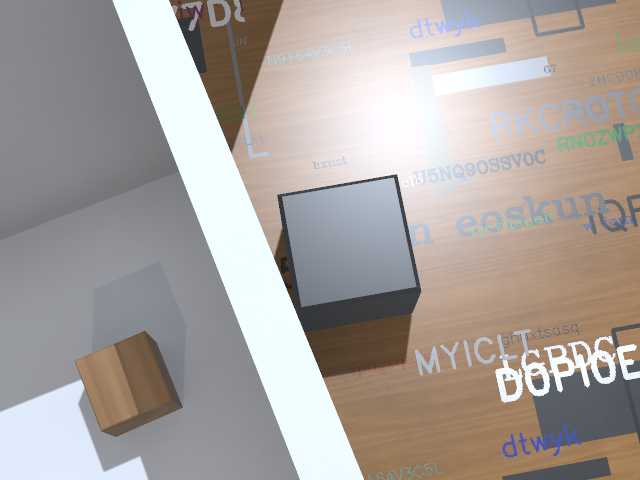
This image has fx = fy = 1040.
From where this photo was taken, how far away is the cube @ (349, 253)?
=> roughly 348 mm
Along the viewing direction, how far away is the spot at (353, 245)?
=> roughly 348 mm
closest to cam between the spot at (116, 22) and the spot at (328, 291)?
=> the spot at (116, 22)
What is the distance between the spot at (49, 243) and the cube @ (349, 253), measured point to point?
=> roughly 119 mm
